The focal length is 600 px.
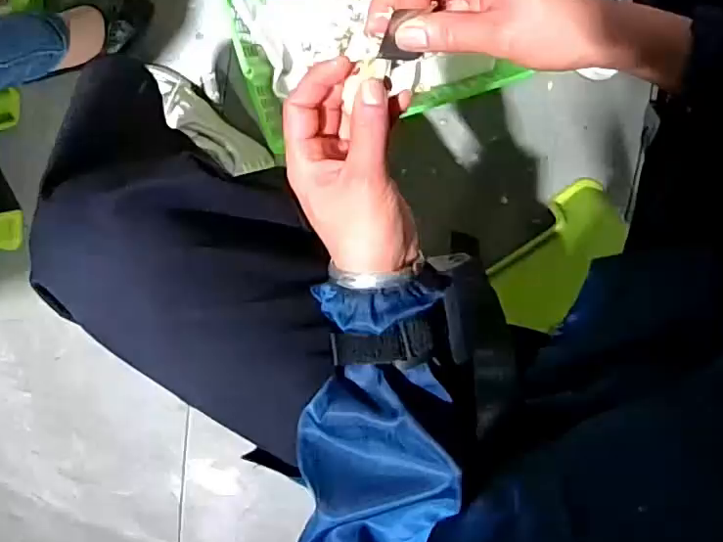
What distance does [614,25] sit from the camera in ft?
0.894

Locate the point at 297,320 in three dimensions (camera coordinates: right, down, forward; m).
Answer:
(-0.039, 0.031, 0.370)

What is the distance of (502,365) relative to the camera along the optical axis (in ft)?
1.405

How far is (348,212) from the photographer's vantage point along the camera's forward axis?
0.339 m

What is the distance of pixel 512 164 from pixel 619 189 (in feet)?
0.533

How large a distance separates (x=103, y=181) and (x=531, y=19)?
10.19 inches

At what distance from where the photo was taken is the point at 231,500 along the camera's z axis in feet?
3.192

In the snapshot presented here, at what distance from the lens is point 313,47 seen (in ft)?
2.506

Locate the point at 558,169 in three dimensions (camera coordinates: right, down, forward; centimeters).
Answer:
(27.4, -13.3, 79.6)

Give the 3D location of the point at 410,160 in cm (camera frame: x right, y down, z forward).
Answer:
(6.6, -14.7, 80.1)

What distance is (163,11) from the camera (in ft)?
2.431

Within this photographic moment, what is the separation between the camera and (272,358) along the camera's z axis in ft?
1.220

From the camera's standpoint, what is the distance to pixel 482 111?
2.556 ft

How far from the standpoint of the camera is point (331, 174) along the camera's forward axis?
341 mm
